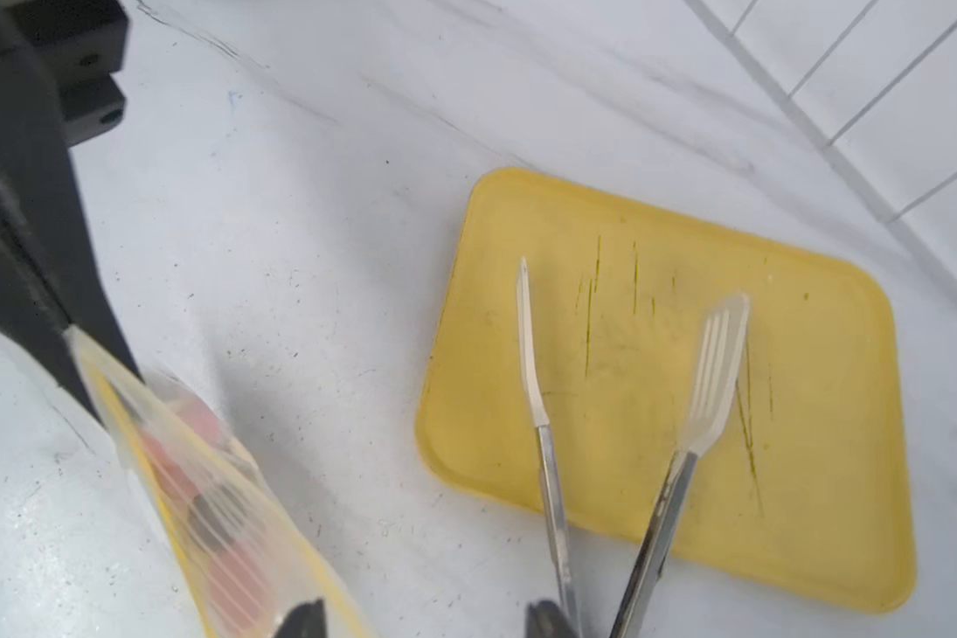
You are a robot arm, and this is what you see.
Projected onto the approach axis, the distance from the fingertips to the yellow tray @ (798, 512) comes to 210 mm.
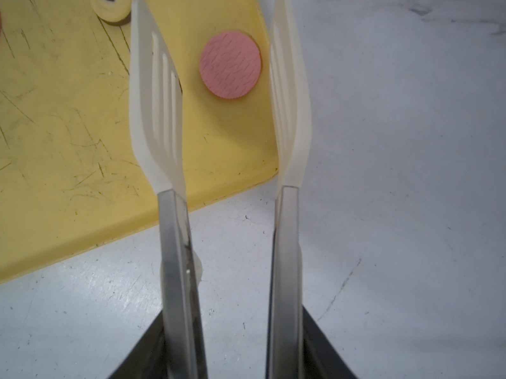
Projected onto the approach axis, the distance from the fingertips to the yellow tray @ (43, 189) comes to 78 mm.
